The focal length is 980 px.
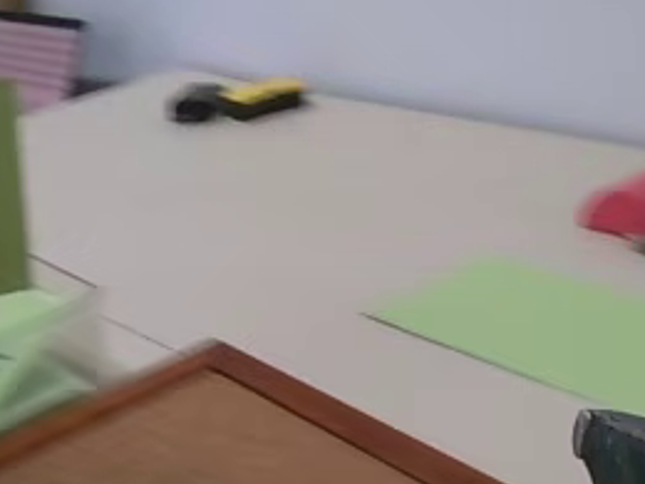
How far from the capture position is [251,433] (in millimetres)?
388

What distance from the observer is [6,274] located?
312 millimetres

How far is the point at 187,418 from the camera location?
0.40 metres

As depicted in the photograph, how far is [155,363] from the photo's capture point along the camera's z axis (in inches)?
18.14

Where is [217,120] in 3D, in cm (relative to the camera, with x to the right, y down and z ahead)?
(-9.3, -10.6, 86.2)

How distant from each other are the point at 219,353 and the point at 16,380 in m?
0.10

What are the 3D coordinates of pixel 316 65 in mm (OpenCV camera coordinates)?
(-8, -157, 903)

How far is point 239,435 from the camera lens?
0.39m

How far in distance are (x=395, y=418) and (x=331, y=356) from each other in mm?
61

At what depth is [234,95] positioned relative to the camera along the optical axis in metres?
0.86

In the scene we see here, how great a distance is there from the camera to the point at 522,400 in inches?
16.66

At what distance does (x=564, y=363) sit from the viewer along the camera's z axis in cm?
45.3

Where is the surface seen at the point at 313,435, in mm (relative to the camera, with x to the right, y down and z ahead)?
(-3, 77, 385)

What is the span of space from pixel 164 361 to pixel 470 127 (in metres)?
0.43

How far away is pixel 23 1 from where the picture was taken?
1177 mm
